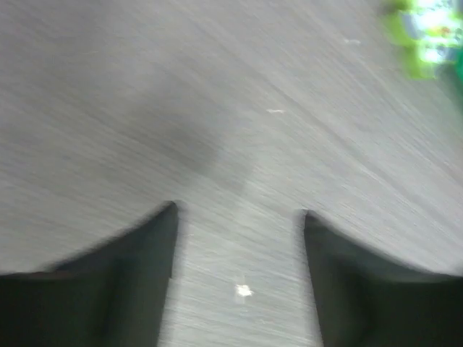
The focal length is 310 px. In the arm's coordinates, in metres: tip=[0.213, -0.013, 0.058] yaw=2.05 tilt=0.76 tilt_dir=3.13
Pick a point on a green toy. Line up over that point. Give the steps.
Green toy: pixel (427, 24)
Spot straight below the gripper: (206, 187)
Error right in the image ≈ 0.154 m
Error up in the image ≈ 0.105 m
Image right, in the arm's axes = (cos(yaw), sin(yaw)) = (cos(2.05), sin(2.05)) = (-0.461, 0.887)
Image up, in the arm's axes = (-sin(yaw), cos(yaw)) = (-0.887, -0.461)
Move = error right × image right + error up × image up = 0.154 × (-0.461, 0.887) + 0.105 × (-0.887, -0.461) = (-0.164, 0.088) m
New position = tip + move = (0.213, -0.013) + (-0.164, 0.088) = (0.049, 0.075) m
Distance to move = √((-0.164)² + 0.088²) = 0.186 m
Lined up before the move (within 0.02 m)? 0.186 ≥ 0.02, so no
